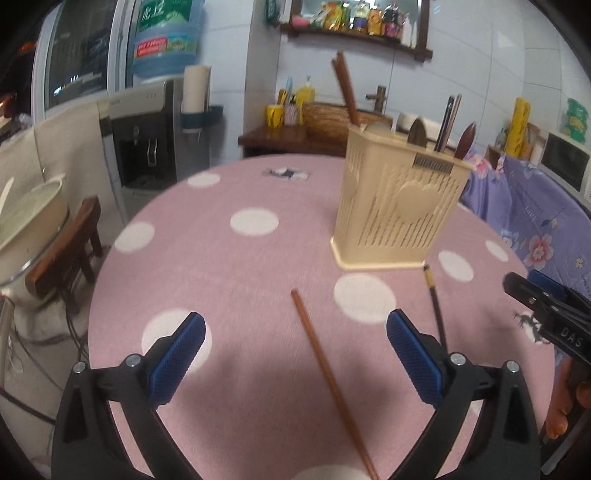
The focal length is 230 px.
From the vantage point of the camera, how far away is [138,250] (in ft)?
0.831

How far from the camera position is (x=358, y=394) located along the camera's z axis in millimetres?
151

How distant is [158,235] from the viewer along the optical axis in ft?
0.919

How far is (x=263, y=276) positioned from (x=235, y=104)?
80.7cm

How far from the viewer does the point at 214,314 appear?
0.200m

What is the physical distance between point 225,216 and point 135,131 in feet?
2.095

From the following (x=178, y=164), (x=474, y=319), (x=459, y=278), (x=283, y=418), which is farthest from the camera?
(x=178, y=164)

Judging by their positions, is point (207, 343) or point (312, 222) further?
point (312, 222)

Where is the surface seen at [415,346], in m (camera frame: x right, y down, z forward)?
(0.048, 0.040, 0.075)

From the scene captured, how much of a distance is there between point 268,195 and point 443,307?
0.328 metres

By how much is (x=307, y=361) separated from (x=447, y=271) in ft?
0.807

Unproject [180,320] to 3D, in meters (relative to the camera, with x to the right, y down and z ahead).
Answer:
(-0.110, 0.069, 0.188)

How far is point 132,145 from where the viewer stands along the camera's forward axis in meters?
0.637

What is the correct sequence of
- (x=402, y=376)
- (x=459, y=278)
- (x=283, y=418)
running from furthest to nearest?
(x=459, y=278) → (x=402, y=376) → (x=283, y=418)

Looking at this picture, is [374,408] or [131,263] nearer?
[374,408]

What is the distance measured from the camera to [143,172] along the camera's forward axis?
71.8 cm

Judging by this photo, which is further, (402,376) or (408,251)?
(408,251)

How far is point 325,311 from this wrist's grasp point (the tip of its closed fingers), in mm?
95

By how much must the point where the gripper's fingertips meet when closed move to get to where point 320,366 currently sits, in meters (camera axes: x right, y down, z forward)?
(0.021, 0.064, 0.040)

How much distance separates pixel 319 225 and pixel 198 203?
0.205 metres

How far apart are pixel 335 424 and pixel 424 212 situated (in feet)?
0.730

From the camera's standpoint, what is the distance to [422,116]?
925 millimetres

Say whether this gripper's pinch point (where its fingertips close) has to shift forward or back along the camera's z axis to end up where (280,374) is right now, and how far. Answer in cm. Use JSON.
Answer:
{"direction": "forward", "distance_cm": 3.2}

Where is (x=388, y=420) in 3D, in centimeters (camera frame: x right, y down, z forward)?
(7.4, 13.9, 13.1)

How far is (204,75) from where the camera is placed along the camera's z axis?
51.5 cm

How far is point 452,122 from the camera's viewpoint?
0.215 metres

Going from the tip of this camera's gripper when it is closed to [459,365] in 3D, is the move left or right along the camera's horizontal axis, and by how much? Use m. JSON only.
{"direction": "right", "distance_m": 0.059}
